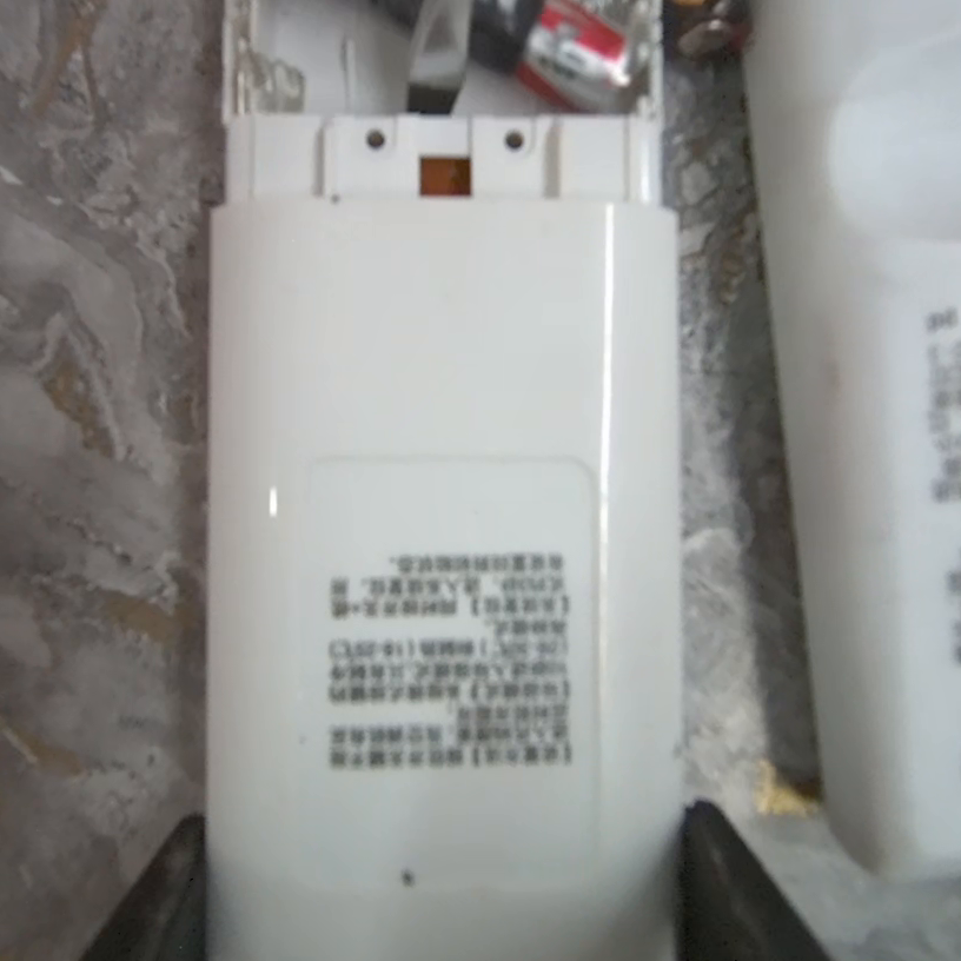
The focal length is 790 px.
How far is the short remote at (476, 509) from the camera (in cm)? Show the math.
Real span ~ 5.2 cm
Edges: (209, 509), (678, 509)
Apparent span = 678 - 209 = 469 px
Depth = focal length * real span / apparent span = 790 * 5.2 / 469 = 8.8 cm
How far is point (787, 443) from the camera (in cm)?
9.7
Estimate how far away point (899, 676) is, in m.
0.085
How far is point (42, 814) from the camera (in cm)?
10.0
